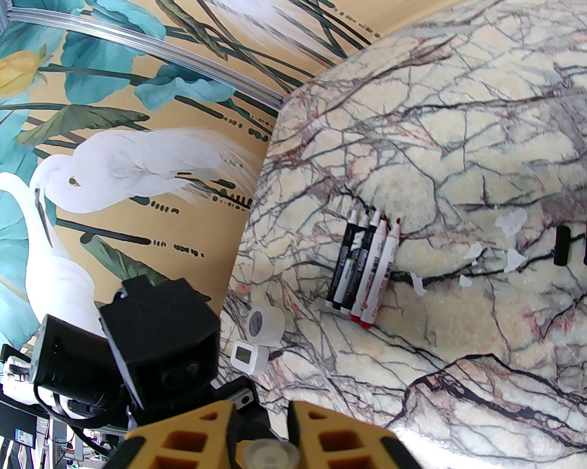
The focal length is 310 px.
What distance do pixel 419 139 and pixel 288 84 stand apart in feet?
1.722

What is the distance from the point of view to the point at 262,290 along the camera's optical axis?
57.1 cm

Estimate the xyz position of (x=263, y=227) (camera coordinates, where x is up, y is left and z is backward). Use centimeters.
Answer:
(2.1, 0.2, -63.9)

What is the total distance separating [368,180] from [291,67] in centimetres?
44.1

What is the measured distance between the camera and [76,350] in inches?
6.36

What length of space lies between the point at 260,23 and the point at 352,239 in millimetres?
505

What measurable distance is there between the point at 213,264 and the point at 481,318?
2.125ft

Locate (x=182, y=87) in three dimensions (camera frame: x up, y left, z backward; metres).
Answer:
(0.398, 0.219, -0.726)

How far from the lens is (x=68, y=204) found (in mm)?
612

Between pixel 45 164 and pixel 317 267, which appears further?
pixel 45 164

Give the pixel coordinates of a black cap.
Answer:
(562, 245)

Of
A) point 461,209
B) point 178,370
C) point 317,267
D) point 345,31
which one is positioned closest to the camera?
point 178,370

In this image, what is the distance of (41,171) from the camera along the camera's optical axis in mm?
575

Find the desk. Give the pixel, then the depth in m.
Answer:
[482, 366], 0.194 m

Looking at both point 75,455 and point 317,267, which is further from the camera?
point 75,455

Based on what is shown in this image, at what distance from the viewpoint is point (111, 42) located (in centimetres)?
62.3

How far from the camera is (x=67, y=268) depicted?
0.613 meters

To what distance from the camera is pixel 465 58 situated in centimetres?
27.9

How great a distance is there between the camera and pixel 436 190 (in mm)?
297
